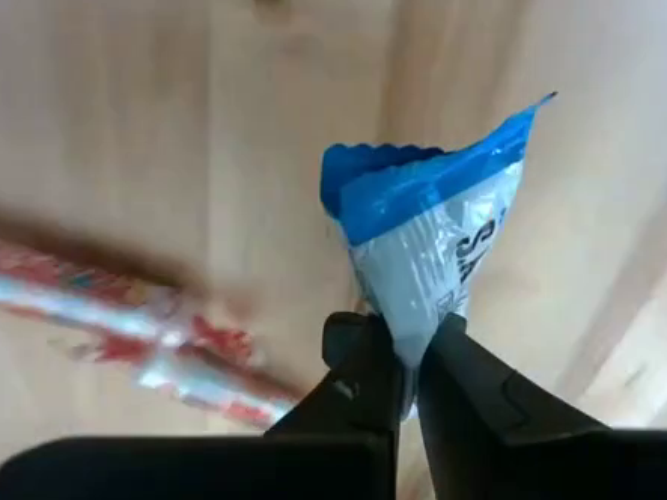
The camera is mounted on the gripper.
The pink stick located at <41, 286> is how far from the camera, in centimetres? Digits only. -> 10.3
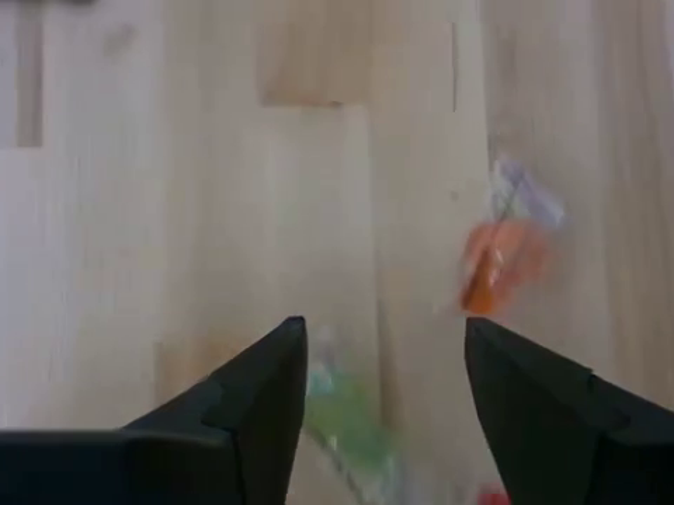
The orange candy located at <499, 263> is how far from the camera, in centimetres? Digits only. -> 16.1
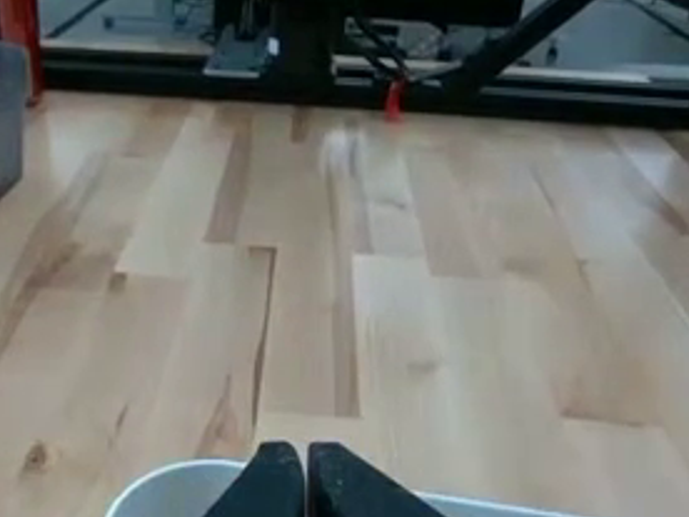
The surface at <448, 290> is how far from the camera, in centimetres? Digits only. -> 45.4
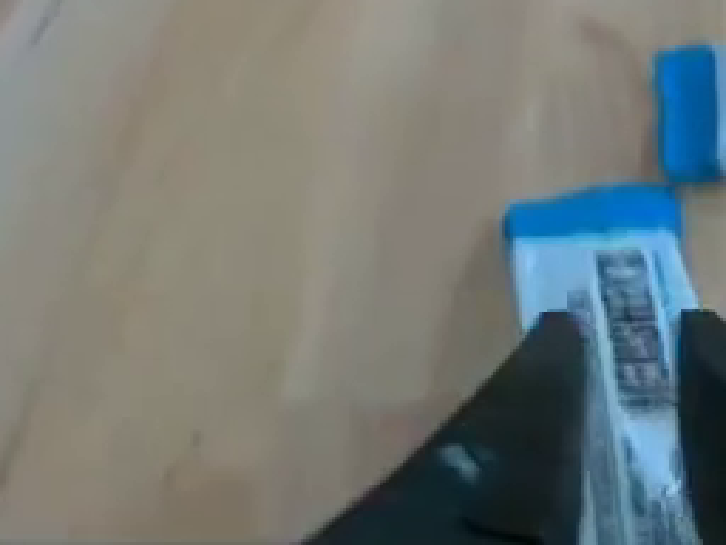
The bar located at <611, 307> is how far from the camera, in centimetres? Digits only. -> 14.8
